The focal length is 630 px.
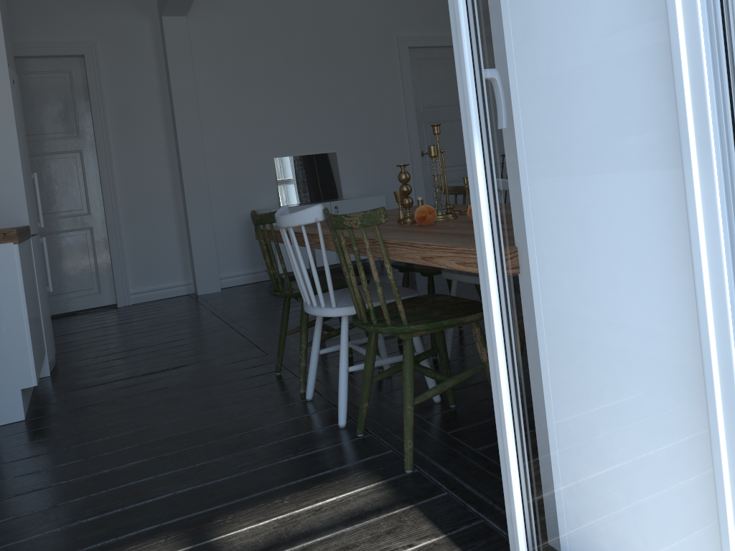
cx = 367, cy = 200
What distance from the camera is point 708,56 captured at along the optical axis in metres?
0.80

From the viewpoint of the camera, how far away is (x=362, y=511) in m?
1.75

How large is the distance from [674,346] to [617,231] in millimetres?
2945

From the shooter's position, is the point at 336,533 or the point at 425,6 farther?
the point at 425,6

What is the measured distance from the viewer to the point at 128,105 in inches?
235

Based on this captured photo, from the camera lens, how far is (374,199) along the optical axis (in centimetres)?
639

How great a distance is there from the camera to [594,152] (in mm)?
15547

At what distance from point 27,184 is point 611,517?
1366 cm

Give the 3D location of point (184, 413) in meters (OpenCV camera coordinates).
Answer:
(-0.79, 0.92, 2.73)

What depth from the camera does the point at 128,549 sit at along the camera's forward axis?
1.70 meters

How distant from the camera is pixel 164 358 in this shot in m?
3.74

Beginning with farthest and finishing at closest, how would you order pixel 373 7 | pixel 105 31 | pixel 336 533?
1. pixel 373 7
2. pixel 105 31
3. pixel 336 533

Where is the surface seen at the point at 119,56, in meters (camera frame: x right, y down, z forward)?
(-2.33, -1.35, 5.94)

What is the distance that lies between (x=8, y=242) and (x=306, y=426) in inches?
64.2

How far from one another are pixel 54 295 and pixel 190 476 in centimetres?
428

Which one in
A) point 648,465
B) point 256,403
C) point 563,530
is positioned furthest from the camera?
point 648,465

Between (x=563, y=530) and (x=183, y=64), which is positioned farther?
(x=563, y=530)

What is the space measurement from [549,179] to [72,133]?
11952 millimetres

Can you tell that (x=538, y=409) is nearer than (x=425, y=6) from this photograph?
No

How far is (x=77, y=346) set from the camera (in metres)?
4.38

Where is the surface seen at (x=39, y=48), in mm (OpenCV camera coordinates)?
(-2929, -1357, 5651)

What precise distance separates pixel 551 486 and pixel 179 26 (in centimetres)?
1188

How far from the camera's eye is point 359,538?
1622 millimetres
